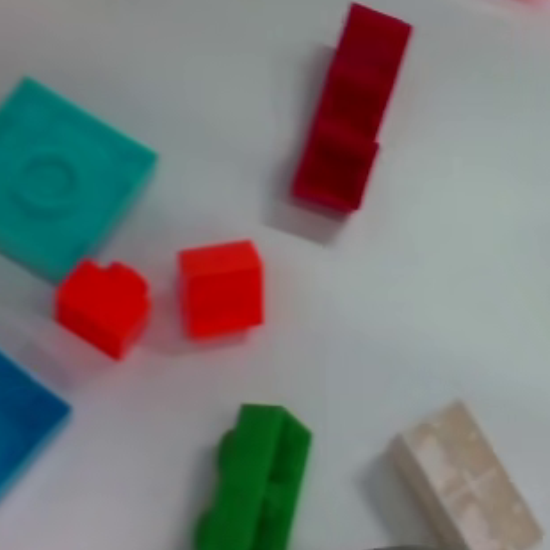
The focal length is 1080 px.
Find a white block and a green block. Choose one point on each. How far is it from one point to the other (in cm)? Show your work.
White block: pixel (467, 481), depth ≈ 21.6 cm
Green block: pixel (253, 493), depth ≈ 20.5 cm
Gap across the image ≈ 4.1 cm
Depth gap = 21.6 − 20.5 = 1.1 cm
Total distance = √(gap across the image² + depth gap²) = √(4.1² + 1.1²) = 4.2 cm
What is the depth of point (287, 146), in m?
0.248
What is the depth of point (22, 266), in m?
0.221
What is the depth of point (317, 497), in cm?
21.8
